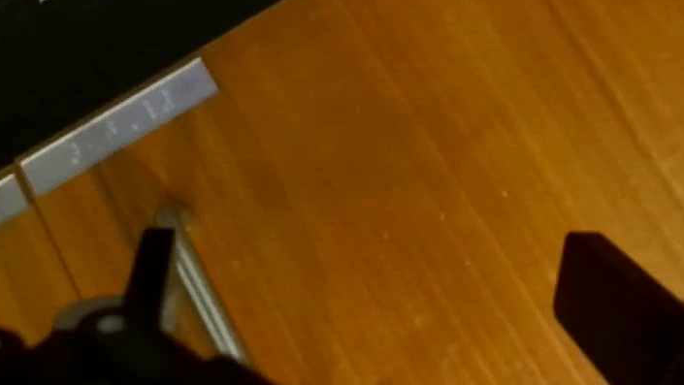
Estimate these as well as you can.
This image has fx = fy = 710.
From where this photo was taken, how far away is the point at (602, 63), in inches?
I'd say 10in.
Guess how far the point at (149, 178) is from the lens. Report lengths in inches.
10in.
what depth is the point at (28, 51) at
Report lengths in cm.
Around 55cm.
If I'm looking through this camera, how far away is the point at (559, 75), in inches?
It's about 10in away.
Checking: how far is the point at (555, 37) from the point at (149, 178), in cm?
roughly 15cm
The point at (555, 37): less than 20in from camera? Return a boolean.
True
